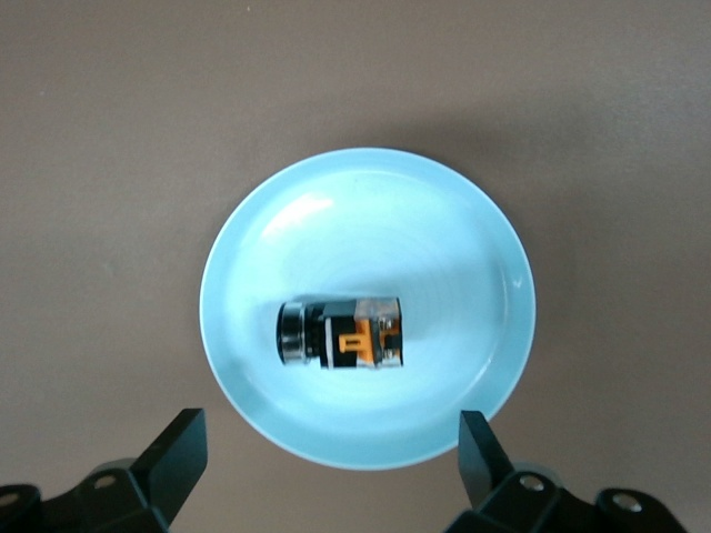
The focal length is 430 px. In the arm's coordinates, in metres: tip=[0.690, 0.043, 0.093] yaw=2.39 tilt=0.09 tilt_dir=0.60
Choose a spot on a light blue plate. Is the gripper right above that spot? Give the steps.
Light blue plate: pixel (359, 221)
Spot straight below the gripper: (341, 371)
Gap right in the image ≈ 0.010 m
Gap up in the image ≈ 0.075 m
Image right, in the arm's axes = (cos(yaw), sin(yaw)) = (cos(2.39), sin(2.39)) = (-0.731, 0.683)
Image up, in the arm's axes = (-sin(yaw), cos(yaw)) = (-0.683, -0.731)
Move = gap right · image right + gap up · image up = 0.010 · (-0.731, 0.683) + 0.075 · (-0.683, -0.731) = (-0.059, -0.048) m
Goal = tip + move = (0.690, 0.043) + (-0.059, -0.048) = (0.631, -0.005) m
Distance to move = √((-0.059)² + (-0.048)²) = 0.076 m
Lined up (within 0.02 m)? 0.076 ≥ 0.02, so no
